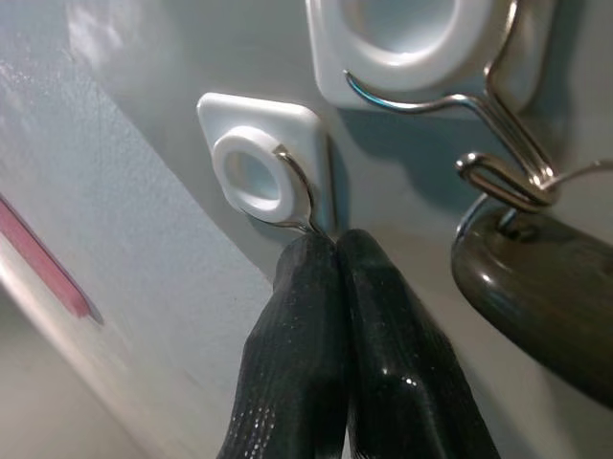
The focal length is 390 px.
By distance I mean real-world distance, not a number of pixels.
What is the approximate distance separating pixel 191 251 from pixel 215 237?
0.036 m

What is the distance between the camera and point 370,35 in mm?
64

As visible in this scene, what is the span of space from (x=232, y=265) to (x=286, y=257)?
0.295 feet

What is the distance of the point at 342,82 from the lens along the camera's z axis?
73 millimetres

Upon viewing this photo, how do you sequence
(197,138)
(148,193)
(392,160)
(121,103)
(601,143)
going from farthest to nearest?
(148,193)
(121,103)
(197,138)
(392,160)
(601,143)

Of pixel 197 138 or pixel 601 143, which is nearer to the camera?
pixel 601 143

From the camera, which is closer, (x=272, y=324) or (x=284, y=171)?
(x=272, y=324)

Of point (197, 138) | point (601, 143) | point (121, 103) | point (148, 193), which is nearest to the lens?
point (601, 143)

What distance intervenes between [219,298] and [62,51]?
0.136 metres

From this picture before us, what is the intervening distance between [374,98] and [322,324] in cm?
4.0

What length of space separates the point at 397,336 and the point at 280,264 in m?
0.035

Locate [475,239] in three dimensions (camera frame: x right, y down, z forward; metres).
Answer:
(0.031, 0.002, 0.070)

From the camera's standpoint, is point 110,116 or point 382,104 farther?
point 110,116

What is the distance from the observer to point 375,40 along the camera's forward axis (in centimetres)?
6.4

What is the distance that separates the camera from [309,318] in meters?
0.062

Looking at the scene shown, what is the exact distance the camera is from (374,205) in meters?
0.095

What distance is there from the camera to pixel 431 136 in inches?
2.80

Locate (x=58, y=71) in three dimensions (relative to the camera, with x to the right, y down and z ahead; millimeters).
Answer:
(-120, -75, 186)

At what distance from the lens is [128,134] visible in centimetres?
16.9

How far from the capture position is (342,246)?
0.285ft

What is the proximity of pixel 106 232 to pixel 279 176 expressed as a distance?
222 millimetres

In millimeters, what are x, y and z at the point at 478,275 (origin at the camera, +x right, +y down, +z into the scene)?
(30, 9, 67)

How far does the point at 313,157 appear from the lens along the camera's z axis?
0.093 metres
